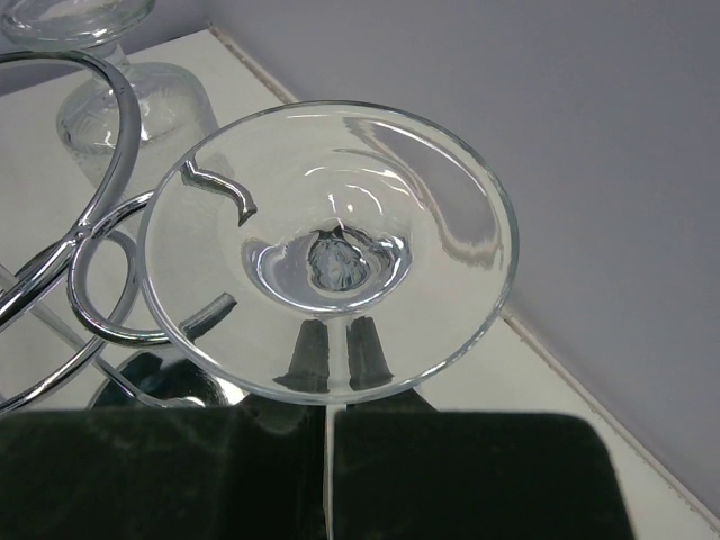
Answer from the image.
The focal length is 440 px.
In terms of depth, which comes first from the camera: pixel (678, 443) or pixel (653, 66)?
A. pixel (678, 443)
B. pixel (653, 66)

B

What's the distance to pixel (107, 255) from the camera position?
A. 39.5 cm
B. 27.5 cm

A

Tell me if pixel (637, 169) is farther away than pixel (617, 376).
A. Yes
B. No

B

